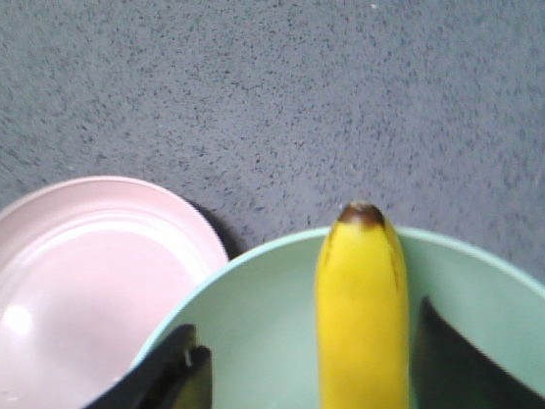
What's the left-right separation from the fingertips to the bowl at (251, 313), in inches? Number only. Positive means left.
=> 1.0
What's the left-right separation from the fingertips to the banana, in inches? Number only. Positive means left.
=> -0.8
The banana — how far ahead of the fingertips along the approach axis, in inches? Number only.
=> 2.3
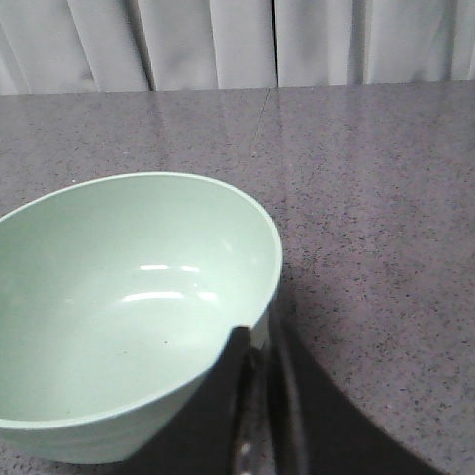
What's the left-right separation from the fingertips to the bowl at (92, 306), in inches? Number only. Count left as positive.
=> 4.8
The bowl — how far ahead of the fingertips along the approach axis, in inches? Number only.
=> 8.5
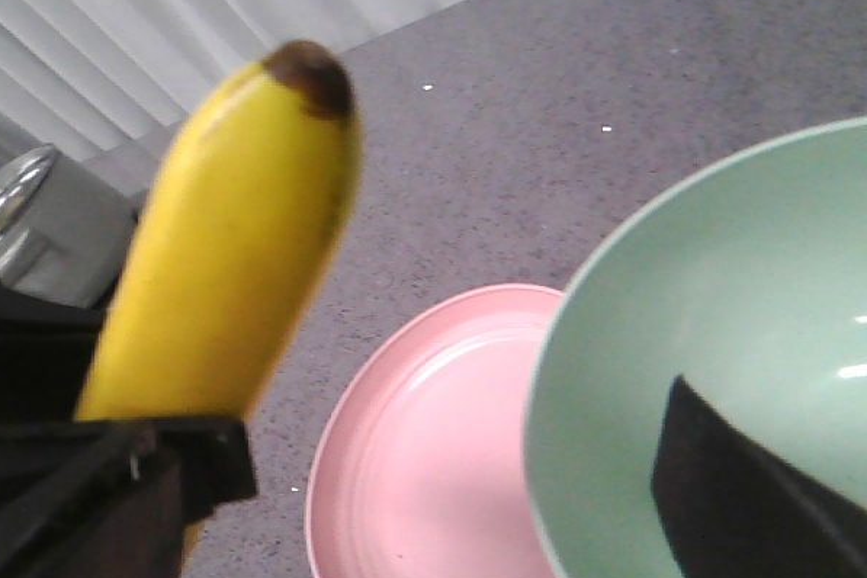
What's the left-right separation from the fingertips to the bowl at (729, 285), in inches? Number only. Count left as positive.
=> -5.1
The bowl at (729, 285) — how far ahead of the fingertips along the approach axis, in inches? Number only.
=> 6.8
